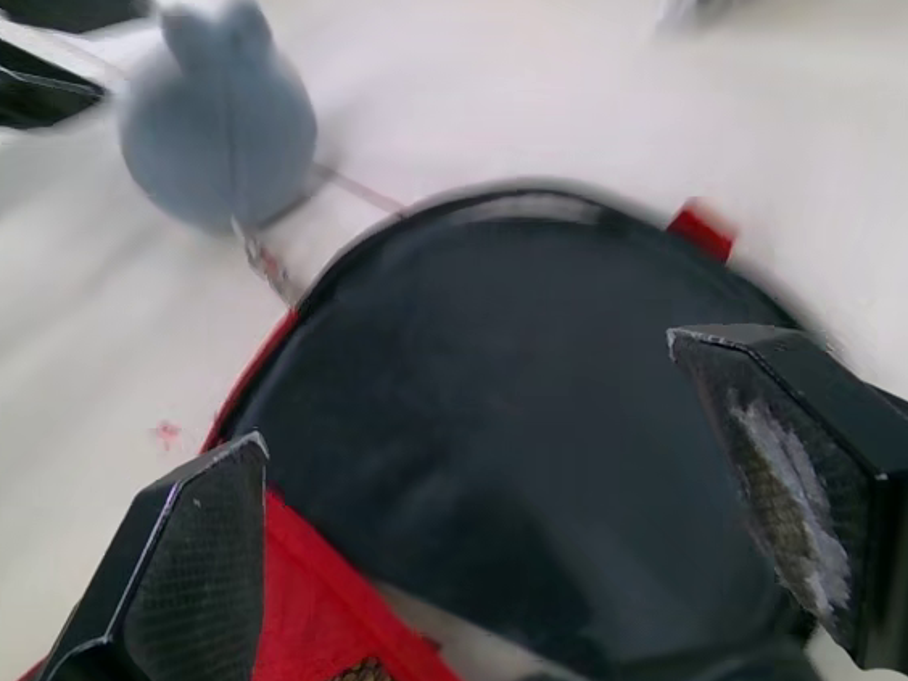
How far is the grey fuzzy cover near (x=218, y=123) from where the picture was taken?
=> 0.269 m.
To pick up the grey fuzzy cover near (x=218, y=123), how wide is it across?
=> 0.084 m.
